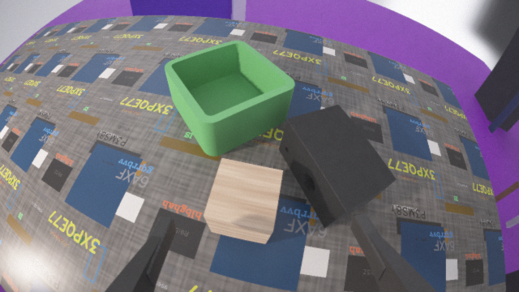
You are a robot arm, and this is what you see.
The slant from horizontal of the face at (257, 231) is 89 deg.
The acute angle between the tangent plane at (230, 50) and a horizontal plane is 90 deg.
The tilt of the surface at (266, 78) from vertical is 0 deg.
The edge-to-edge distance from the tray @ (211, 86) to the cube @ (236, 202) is 3.1 centimetres.
